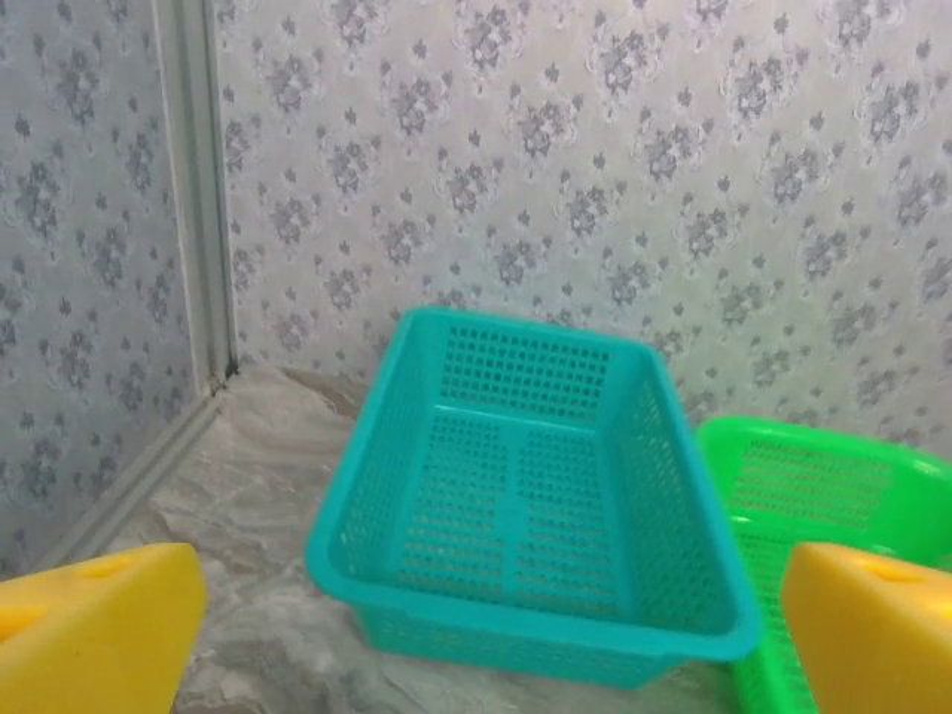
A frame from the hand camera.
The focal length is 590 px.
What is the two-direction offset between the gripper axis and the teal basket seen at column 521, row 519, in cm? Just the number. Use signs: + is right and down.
(2.8, 27.0)

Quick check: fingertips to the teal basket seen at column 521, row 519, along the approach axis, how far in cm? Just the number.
32.4

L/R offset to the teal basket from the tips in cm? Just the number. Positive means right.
2.8

